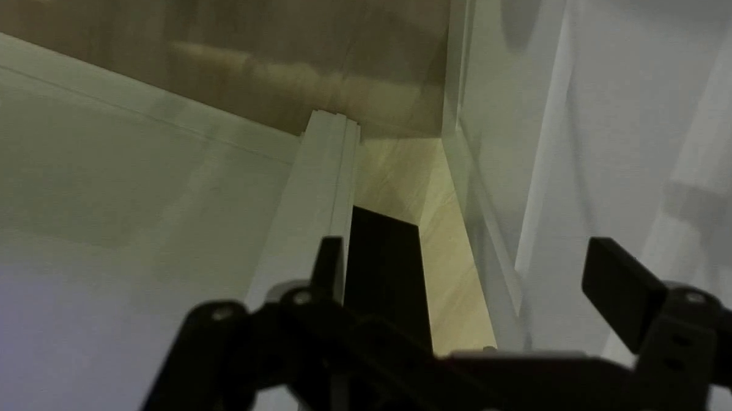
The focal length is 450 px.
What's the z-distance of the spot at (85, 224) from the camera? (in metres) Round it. about 0.87 metres
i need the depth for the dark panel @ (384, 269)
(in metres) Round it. about 1.28 metres
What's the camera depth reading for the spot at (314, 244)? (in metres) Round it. about 0.81 metres
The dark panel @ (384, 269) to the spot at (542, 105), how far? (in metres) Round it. about 0.84 metres
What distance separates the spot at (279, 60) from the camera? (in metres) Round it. about 1.31 metres
